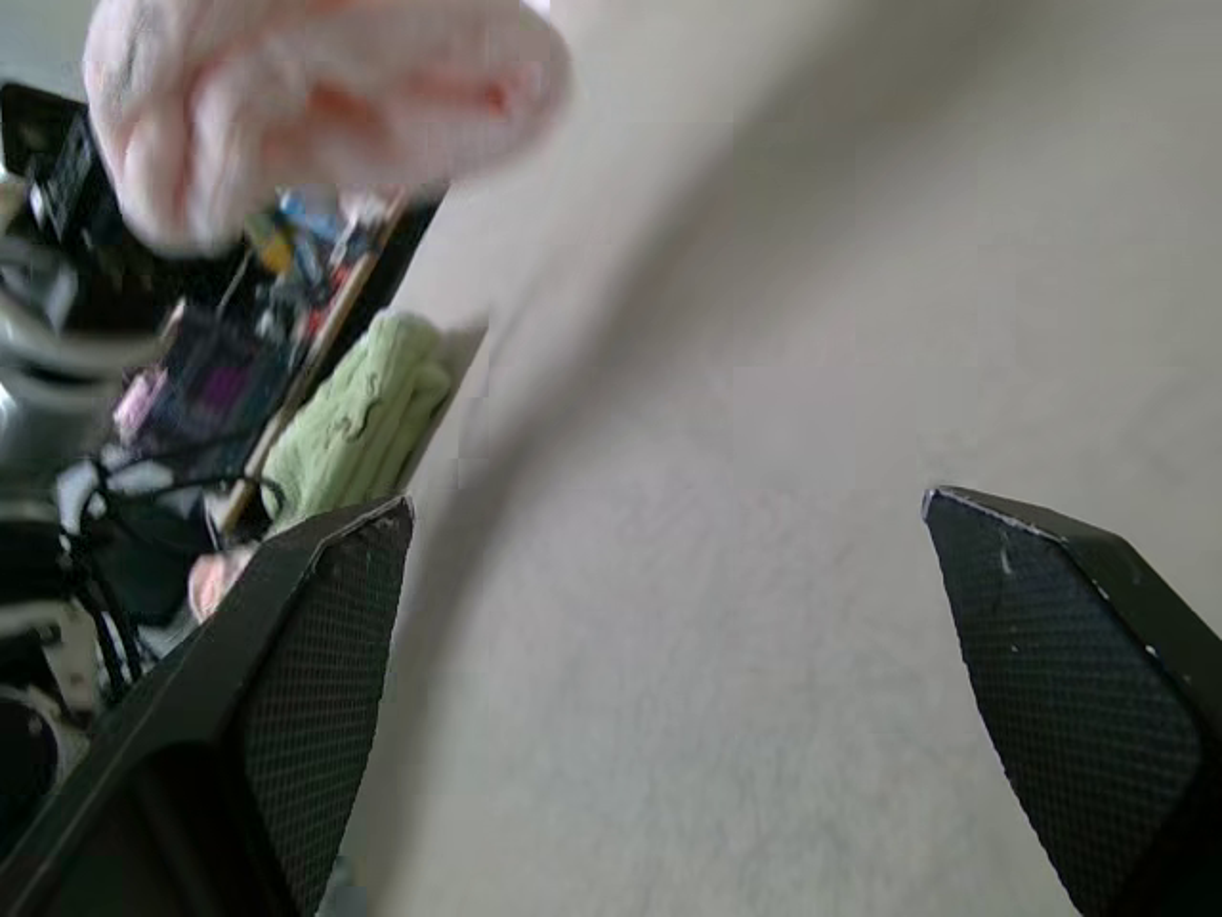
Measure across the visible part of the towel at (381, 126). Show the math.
Actual span ~ 13.8 cm
Opposite edges: (94, 126), (545, 126)
Span in pixels = 545 - 94 = 451 px
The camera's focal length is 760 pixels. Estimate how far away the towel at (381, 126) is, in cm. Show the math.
Distance = focal length * actual span / span in pixels = 760 * 13.8 / 451 = 23.3 cm
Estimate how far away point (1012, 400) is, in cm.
16.4
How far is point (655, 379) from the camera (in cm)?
28.7
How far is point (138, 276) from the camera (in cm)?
27.6
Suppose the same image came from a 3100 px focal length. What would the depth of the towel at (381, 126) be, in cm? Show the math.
Distance = focal length * actual span / span in pixels = 3100 * 13.8 / 451 = 94.9 cm
